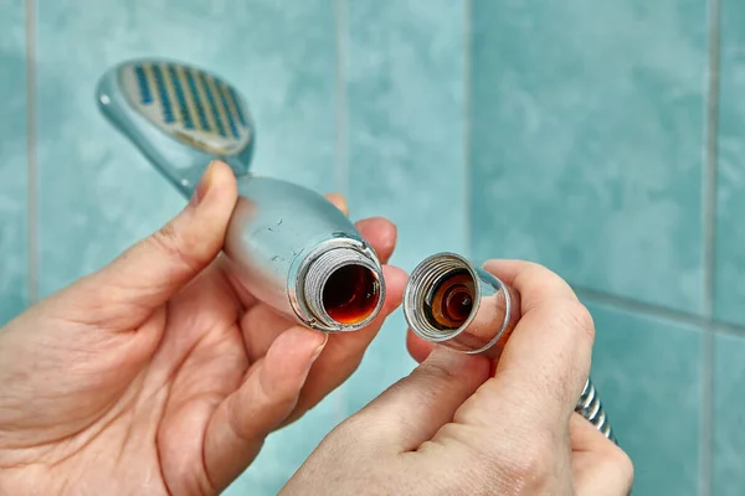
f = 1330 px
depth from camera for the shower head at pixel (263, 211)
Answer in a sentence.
The distance from the camera to the shower head at pixel (263, 211) is 42.6cm.
